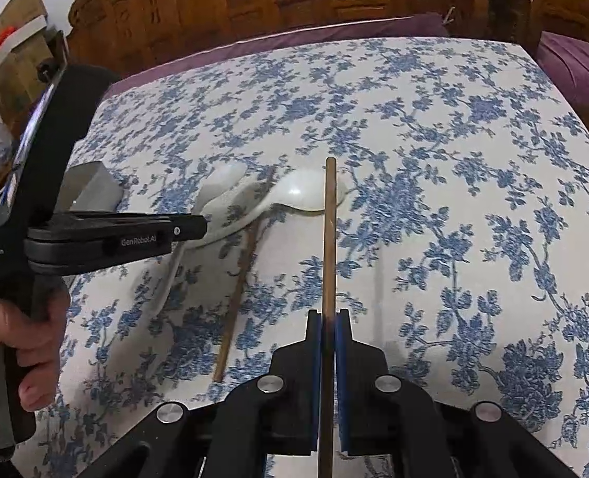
**Give me the depth of point (535, 329).**
Roughly 157 millimeters.

**Let me know the depth of point (274, 292).**
Roughly 232 millimeters.

**Tell which is farther away: point (271, 13) or point (380, 309).**
Point (271, 13).

**Estimate depth: point (307, 432).**
Roughly 66 millimeters.

**Let me know whether point (422, 393) is farther from the camera than 100 millimeters.**
No.

**In three-dimensional space, how far apart are point (535, 329) and point (271, 13)?**
Roughly 1334 millimeters.

